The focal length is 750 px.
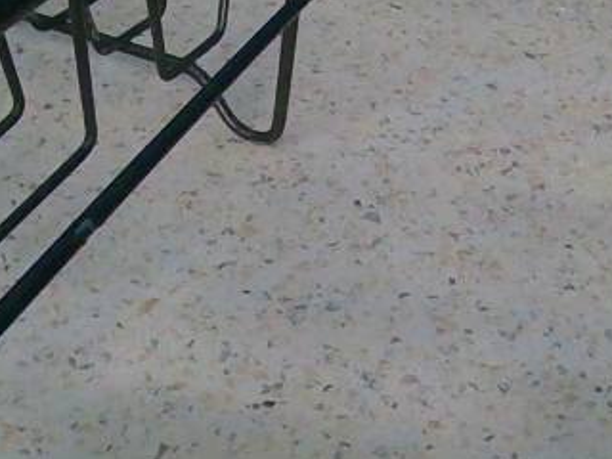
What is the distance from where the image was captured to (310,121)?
0.26 meters

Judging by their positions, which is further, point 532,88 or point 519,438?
point 532,88

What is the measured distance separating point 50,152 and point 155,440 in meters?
0.11

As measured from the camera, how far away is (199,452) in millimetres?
175

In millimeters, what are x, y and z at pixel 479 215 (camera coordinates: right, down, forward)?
(53, -4, 228)

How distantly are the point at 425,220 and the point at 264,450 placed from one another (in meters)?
0.09

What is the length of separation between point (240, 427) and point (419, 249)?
0.246 feet

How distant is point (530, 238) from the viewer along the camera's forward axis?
22.2 centimetres

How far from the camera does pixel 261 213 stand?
227 mm

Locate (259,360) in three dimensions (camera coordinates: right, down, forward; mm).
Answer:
(-12, 34, 192)

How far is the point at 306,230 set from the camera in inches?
8.75

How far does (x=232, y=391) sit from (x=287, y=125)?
0.334 ft

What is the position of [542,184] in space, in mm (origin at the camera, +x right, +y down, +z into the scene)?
(76, -14, 237)

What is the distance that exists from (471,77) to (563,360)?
0.398 ft

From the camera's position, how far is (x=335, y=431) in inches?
7.04

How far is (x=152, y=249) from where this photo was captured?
0.22 m

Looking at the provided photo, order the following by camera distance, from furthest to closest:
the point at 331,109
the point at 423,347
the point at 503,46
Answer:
1. the point at 503,46
2. the point at 331,109
3. the point at 423,347

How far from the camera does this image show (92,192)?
0.23 meters

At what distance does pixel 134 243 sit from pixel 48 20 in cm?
12.1

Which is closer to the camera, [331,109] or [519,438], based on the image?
[519,438]

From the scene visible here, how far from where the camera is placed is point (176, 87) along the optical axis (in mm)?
267

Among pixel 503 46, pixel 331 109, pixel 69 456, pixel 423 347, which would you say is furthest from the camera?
pixel 503 46

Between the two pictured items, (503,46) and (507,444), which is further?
(503,46)
